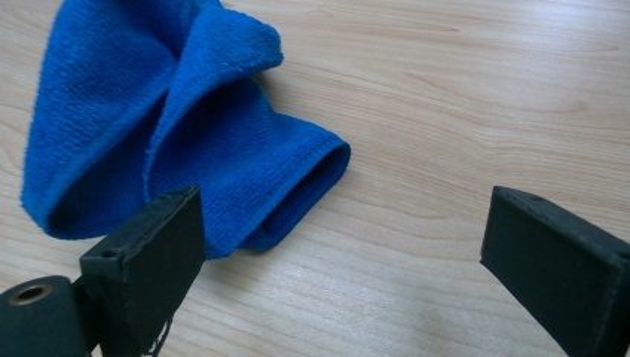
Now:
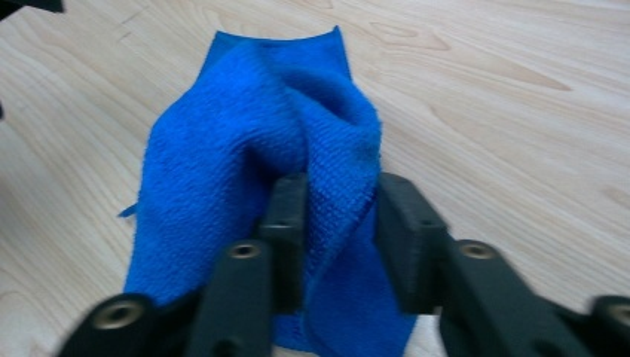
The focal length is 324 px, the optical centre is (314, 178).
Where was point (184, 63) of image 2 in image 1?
out of view
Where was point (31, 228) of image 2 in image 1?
out of view
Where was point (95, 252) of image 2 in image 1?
out of view
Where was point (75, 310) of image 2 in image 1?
out of view
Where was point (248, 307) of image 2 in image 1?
on the gripper
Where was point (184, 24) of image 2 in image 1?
out of view
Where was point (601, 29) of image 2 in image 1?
out of view
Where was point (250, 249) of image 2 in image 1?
on the gripper
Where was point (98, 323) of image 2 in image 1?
on the gripper
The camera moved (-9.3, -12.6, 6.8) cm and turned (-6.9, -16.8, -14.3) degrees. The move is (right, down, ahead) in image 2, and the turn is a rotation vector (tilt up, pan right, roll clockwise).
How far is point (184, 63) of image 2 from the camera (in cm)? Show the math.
Match in image 1: out of view, so can't triangulate
Depth by eye: about 25.2 cm
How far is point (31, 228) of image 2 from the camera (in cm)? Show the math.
Match in image 1: out of view, so can't triangulate
Depth by eye: about 19.9 cm
